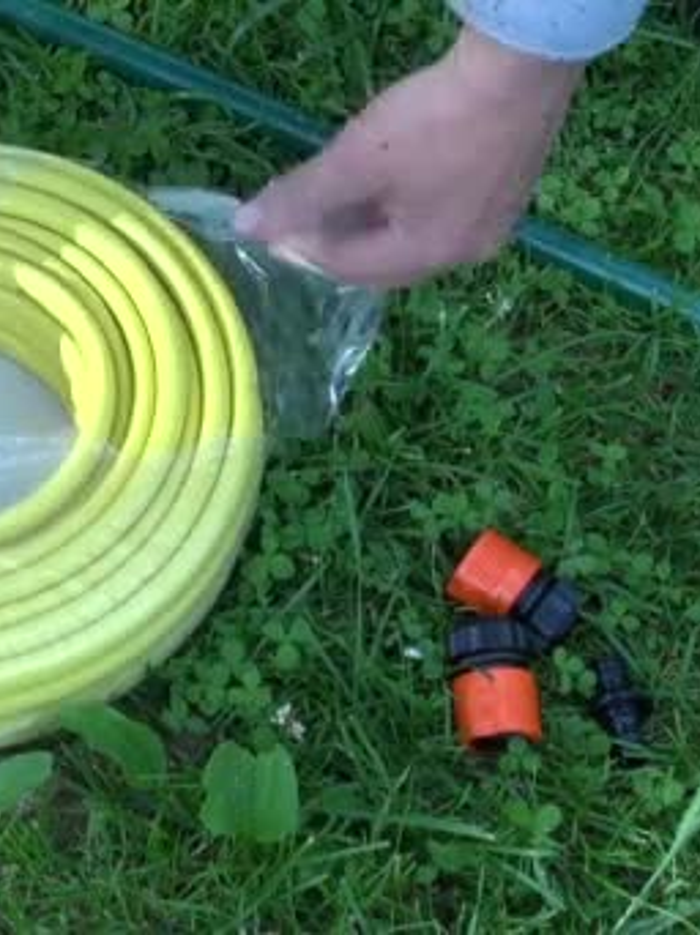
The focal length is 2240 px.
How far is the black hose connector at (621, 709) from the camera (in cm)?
246.3
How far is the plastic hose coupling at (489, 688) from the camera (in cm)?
243.2
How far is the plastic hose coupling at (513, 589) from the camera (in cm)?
249.4
